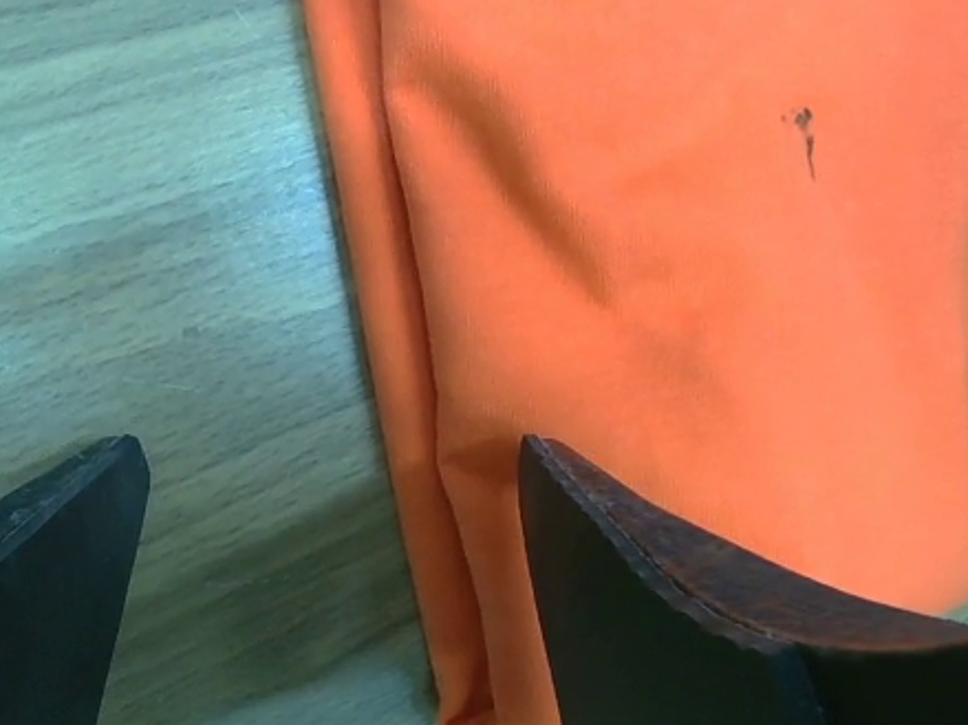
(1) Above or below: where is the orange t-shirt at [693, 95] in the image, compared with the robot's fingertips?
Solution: Above.
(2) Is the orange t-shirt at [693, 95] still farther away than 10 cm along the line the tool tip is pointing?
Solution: Nope.
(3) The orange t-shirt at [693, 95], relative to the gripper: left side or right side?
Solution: right
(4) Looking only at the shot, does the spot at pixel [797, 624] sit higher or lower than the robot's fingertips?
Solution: Lower.
